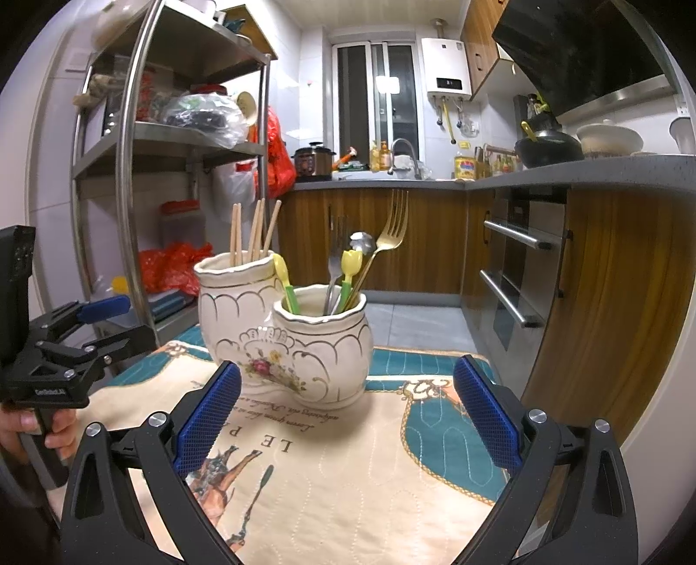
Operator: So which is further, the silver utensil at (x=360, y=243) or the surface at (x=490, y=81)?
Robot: the surface at (x=490, y=81)
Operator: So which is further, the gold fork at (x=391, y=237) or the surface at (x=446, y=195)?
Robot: the surface at (x=446, y=195)
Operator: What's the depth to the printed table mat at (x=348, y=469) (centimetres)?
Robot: 16.8 centimetres
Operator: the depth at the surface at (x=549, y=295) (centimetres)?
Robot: 51.1 centimetres
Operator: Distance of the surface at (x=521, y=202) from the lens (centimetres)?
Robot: 66.4 centimetres
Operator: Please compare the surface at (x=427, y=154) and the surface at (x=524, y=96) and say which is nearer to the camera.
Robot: the surface at (x=524, y=96)
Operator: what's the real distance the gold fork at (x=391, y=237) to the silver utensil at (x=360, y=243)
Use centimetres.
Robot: 3.3 centimetres
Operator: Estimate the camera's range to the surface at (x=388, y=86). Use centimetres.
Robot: 179.8 centimetres
